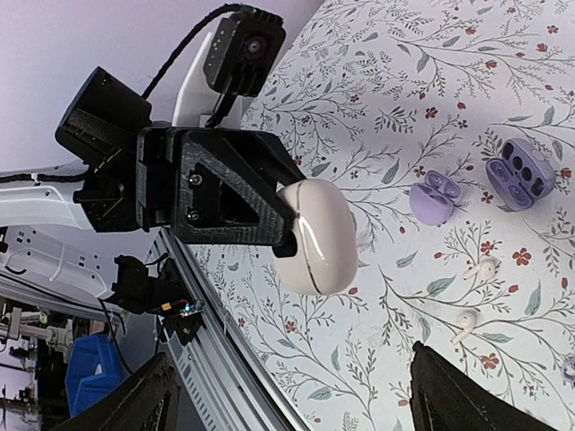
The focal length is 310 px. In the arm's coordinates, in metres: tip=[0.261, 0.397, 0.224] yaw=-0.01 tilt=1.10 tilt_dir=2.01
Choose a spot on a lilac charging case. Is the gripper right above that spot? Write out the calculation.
Lilac charging case: pixel (522, 177)
Where the gripper would land: (445, 351)
Offset right in the picture ≈ 0.112 m
Offset up in the picture ≈ 0.130 m
Picture right, in the arm's axes = (cos(yaw), sin(yaw)) = (cos(-0.01), sin(-0.01)) = (1.000, -0.010)
Picture up, in the arm's axes = (-sin(yaw), cos(yaw)) = (0.010, 1.000)
Move = offset right × picture right + offset up × picture up = 0.112 × (1.000, -0.010) + 0.130 × (0.010, 1.000) = (0.113, 0.129) m
Target = tip + move = (0.261, 0.397) + (0.113, 0.129) = (0.374, 0.526) m
Length of the move = √(0.113² + 0.129²) = 0.171 m
Lined up (within 0.02 m)? 0.171 ≥ 0.02, so no
